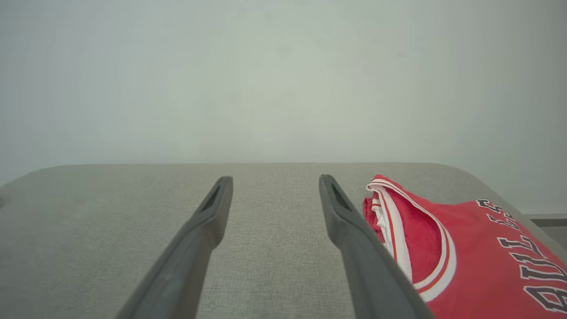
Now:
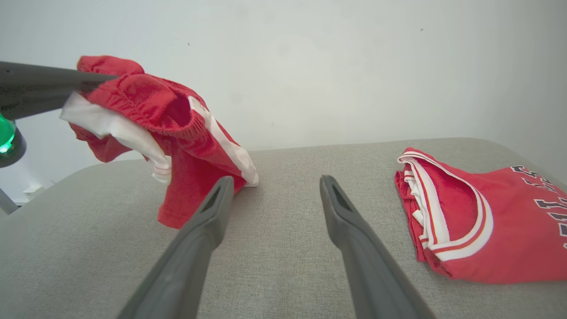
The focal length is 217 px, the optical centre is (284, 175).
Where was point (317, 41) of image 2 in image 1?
[297, 58]
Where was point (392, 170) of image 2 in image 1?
[361, 195]
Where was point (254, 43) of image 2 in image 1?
[232, 53]
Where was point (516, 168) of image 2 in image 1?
[481, 202]
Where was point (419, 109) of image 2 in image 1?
[393, 132]
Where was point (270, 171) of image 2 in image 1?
[237, 188]
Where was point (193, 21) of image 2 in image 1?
[170, 24]
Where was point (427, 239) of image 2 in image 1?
hidden
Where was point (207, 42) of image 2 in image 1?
[183, 47]
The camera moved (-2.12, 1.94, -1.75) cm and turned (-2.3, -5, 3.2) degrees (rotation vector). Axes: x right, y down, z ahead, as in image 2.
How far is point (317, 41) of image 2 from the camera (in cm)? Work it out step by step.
Same point in image 1: (297, 58)
Lens distortion: small
Corrected for the turn = (297, 58) rotated by (2.3, 5, -3.2) degrees = (310, 44)
Parallax in x = 310 - 317 = -7 px, too small to triangulate
Estimated depth ≈ 51.8 cm
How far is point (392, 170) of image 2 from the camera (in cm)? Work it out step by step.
Same point in image 1: (361, 195)
Lens distortion: small
Corrected for the turn = (361, 195) rotated by (2.3, 5, -3.2) degrees = (384, 182)
Parallax in y = 182 - 170 = 12 px
Pixels from centre = 182 - 175 = 7 px
Depth = (focal length * move down - pixels from centre * move ahead) / parallax = (217 * 1.94 - 7 * (-1.75)) / 12 = (420.98 - (-12.25)) / 12 = 433.23 / 12 = 36.1 cm
